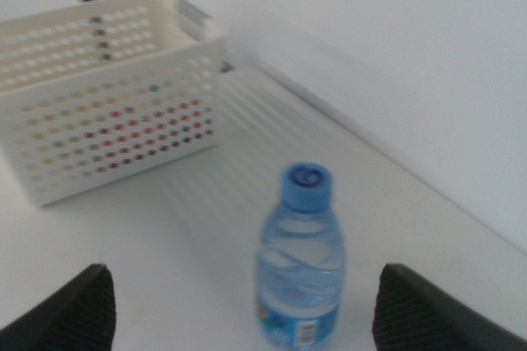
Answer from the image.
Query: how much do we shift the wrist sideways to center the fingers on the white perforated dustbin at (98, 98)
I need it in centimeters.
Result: Left by 13.1cm.
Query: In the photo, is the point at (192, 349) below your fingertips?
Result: Yes.
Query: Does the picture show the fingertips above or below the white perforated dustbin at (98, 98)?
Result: Below.
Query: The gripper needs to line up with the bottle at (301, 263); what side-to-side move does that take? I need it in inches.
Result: Right by 1.8in.
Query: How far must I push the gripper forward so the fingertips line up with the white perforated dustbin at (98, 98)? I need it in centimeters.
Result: 32.9cm.
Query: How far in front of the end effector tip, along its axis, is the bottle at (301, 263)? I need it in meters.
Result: 0.160m.
